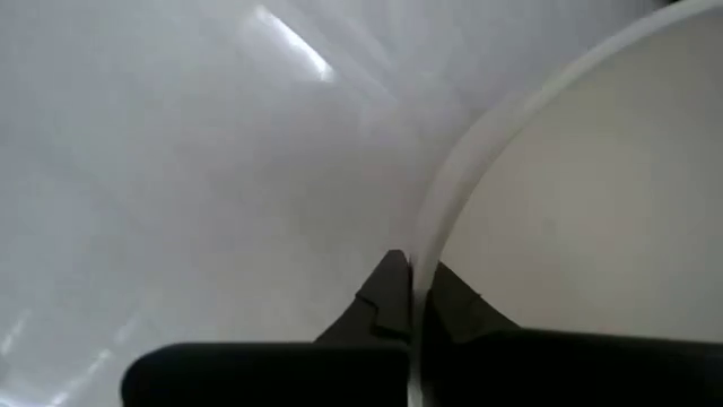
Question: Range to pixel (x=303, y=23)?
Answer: Maybe 14.4 centimeters.

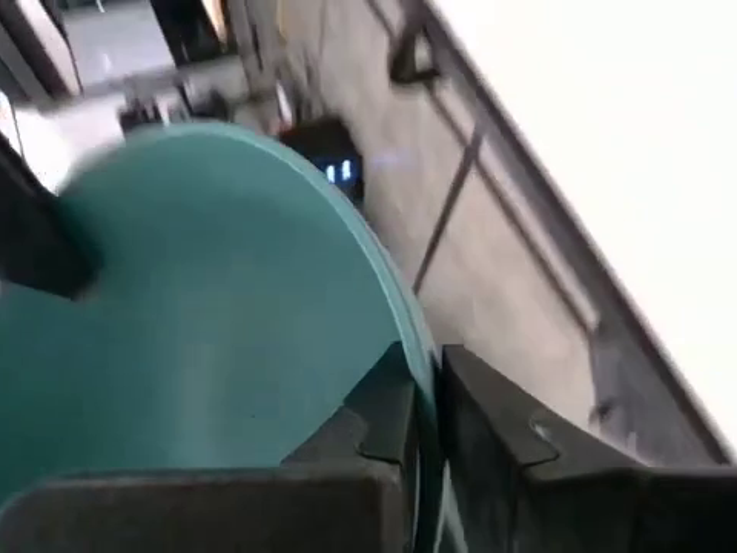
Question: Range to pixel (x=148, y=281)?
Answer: Maybe 16.1 centimeters.

